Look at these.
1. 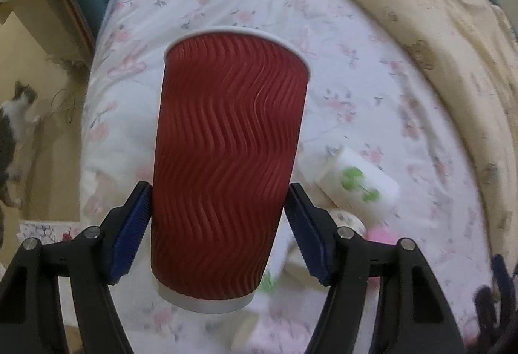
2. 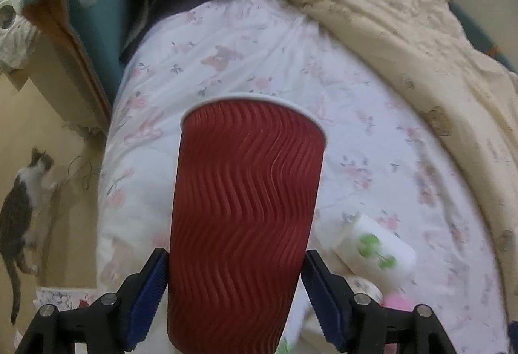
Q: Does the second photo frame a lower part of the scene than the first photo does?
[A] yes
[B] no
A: [B] no
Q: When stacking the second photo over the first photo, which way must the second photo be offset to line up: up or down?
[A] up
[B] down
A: [A] up
